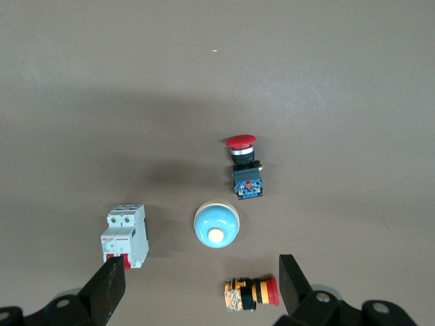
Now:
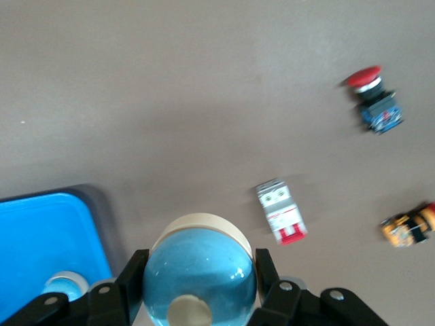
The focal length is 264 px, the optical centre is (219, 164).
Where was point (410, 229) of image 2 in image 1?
[241, 296]
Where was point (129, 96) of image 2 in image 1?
[20, 71]
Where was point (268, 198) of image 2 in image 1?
[113, 220]
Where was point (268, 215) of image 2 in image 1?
[102, 236]
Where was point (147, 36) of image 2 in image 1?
[55, 22]
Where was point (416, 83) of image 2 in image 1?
[290, 165]
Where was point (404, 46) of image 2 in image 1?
[289, 129]
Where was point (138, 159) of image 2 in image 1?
[10, 135]
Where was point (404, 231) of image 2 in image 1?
[237, 295]
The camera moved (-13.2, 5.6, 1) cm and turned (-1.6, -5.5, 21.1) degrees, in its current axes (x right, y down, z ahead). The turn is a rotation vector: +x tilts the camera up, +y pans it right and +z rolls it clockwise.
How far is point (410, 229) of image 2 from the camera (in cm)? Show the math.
In image 1: (241, 296)
Lens distortion: small
Corrected for the turn = (241, 296) rotated by (1.6, 5.5, -21.1) degrees = (311, 268)
Disparity in x = 311 - 410 = -99 px
Pixels from centre = 311 - 219 = 92 px
Depth = (focal length · move right - pixels from centre · move ahead) / disparity = (264 · (-13.2) - 92 · 1) / (-99) = (-3484.8 - 92) / (-99) = -3576.8 / (-99) = 36.1 cm
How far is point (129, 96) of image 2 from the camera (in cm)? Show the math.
In image 1: (20, 71)
Lens distortion: small
Corrected for the turn = (20, 71) rotated by (1.6, 5.5, -21.1) degrees = (36, 138)
Disparity in x = 36 - 129 = -93 px
Pixels from centre = 36 - 219 = -183 px
Depth = (focal length · move right - pixels from centre · move ahead) / disparity = (264 · (-13.2) - (-183) · 1) / (-93) = (-3484.8 - (-183)) / (-93) = -3301.8 / (-93) = 35.5 cm
